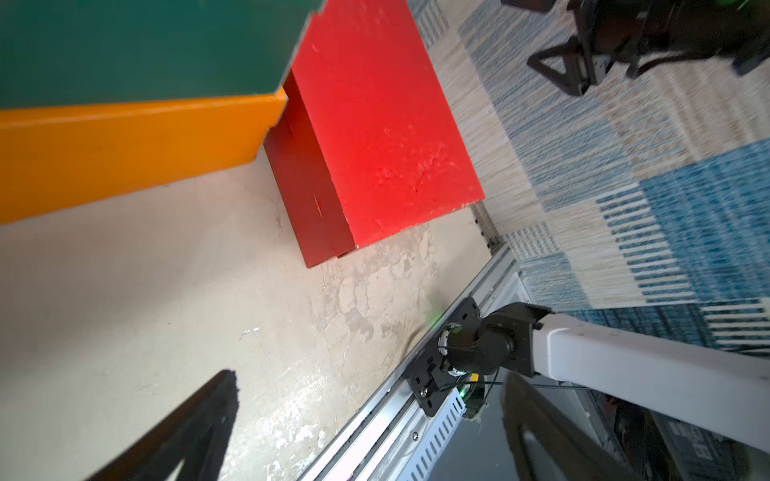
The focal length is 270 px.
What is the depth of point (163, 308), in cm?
24.5
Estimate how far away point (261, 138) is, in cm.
28.7
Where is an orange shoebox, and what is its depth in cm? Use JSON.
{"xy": [78, 156], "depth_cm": 18.3}
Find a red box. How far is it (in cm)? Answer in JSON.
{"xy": [370, 161], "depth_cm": 28.2}
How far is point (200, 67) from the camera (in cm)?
17.6
